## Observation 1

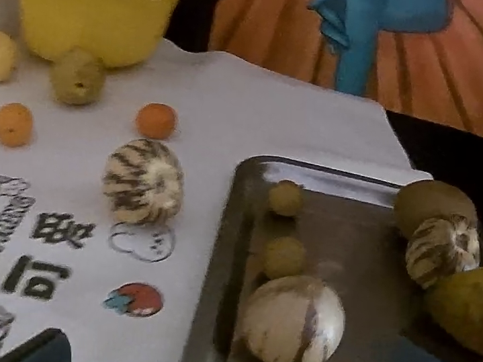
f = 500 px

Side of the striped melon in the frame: left.
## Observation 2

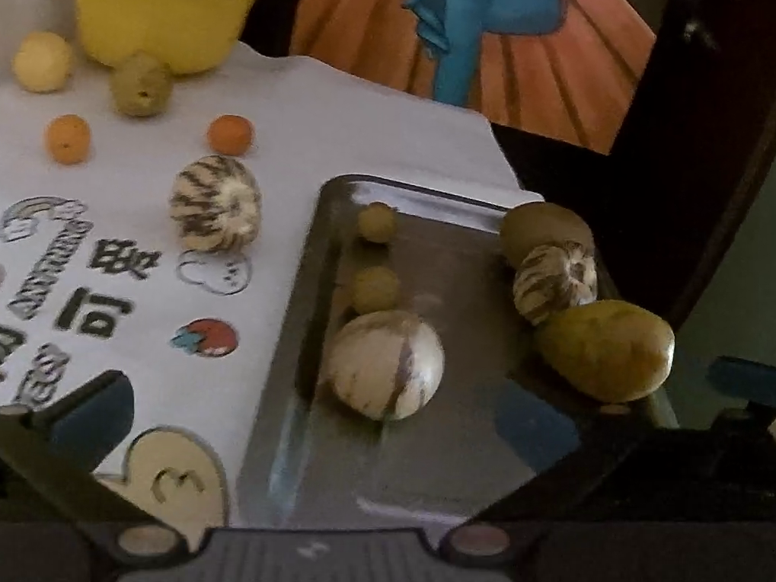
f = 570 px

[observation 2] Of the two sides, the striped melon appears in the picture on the left.
